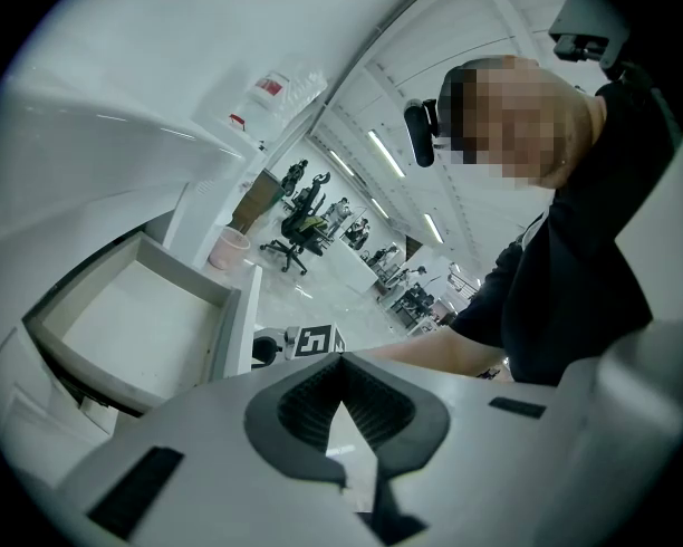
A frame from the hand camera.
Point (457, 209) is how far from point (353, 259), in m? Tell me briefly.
The actual distance between point (353, 259) and point (457, 209) is close to 2.52 metres.
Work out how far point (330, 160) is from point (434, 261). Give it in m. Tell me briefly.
As the crow flies, point (330, 160) to point (434, 261) is 4.51 metres.
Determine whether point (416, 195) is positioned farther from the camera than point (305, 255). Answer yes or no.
Yes.
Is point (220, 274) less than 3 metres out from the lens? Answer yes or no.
Yes.
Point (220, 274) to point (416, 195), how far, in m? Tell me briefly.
From point (220, 274) to point (416, 195) it is 4.92 metres.
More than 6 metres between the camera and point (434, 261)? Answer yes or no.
No.
